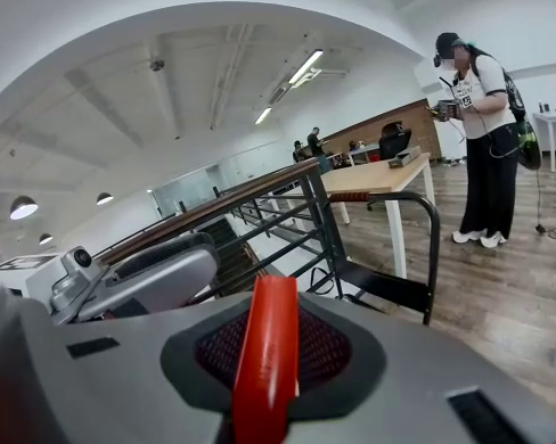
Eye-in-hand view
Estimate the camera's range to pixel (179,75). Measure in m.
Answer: It's 2.426 m away.
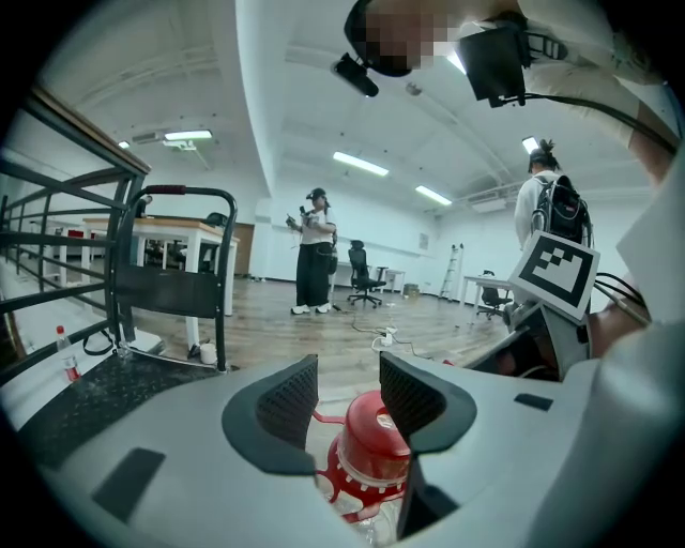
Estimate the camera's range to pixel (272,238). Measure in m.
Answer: It's 3.755 m away.
